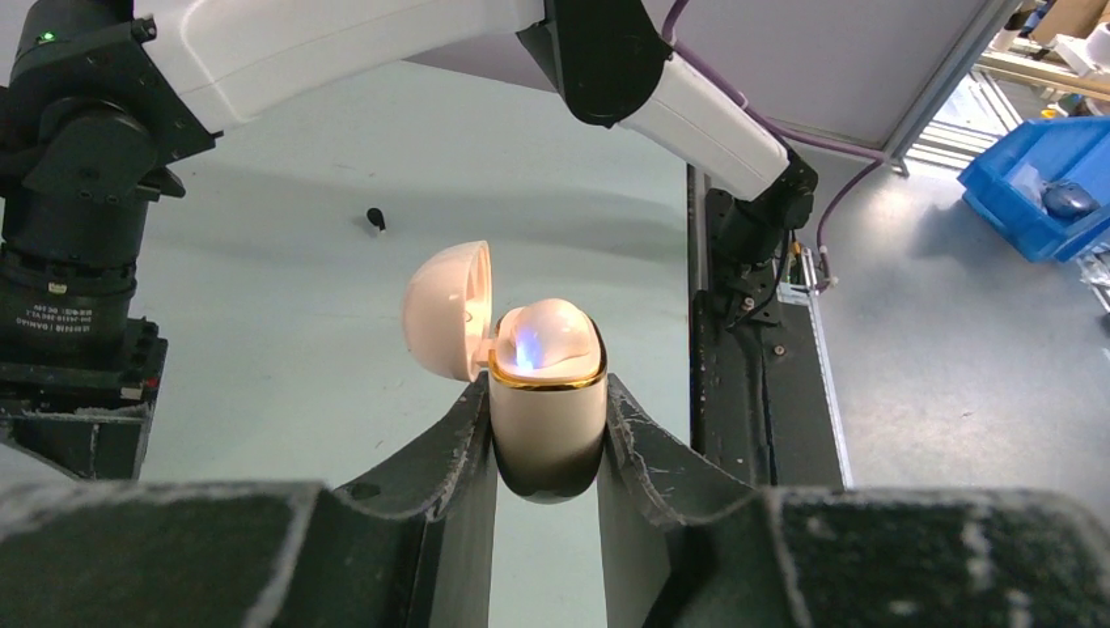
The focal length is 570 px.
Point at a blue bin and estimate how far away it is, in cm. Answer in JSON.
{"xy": [1062, 147], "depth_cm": 75.3}
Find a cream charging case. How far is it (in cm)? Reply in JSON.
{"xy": [549, 398], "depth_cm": 9.7}
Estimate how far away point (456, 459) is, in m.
0.09
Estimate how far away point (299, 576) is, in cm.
4.0
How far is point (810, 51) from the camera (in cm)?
74.2
